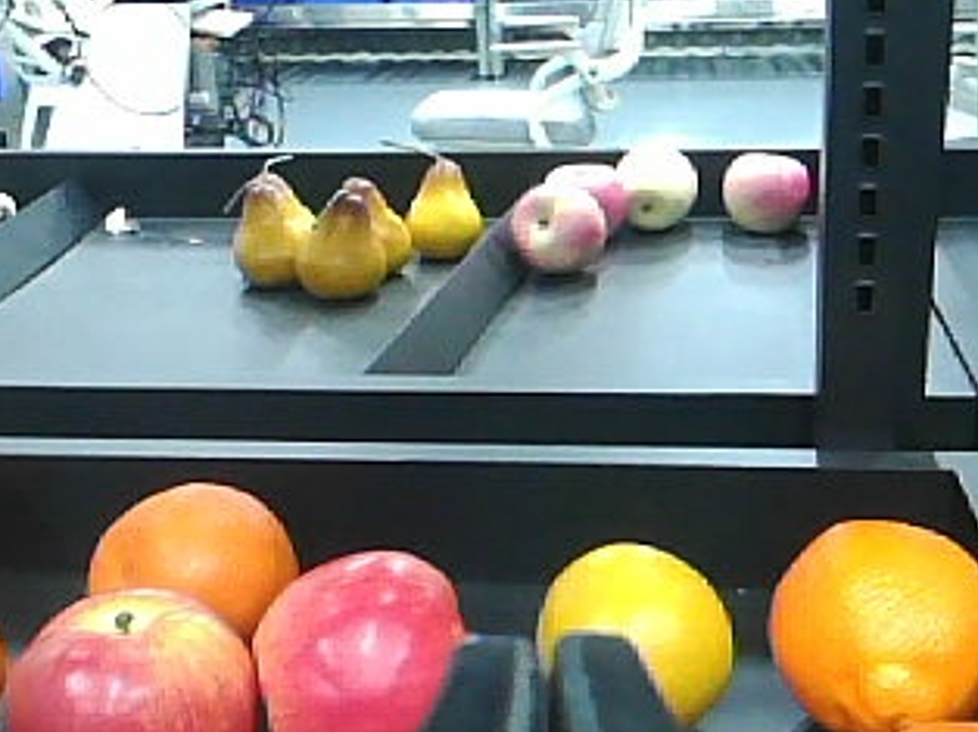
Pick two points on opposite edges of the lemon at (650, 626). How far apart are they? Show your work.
Real size: about 8.2 cm
Endpoints: (551, 582), (733, 663)
Apparent size = sqrt((733 - 551)^2 + (663 - 582)^2) = 199 px
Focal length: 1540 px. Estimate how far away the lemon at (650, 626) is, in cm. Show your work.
Distance from the camera = focal length * real size / apparent size = 1540 * 8.2 / 199 = 63.5 cm
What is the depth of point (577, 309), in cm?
125.2
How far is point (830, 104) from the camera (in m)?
0.76
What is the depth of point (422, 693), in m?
0.58
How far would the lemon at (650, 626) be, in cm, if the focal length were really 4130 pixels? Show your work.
Distance from the camera = focal length * real size / apparent size = 4130 * 8.2 / 199 = 170.2 cm
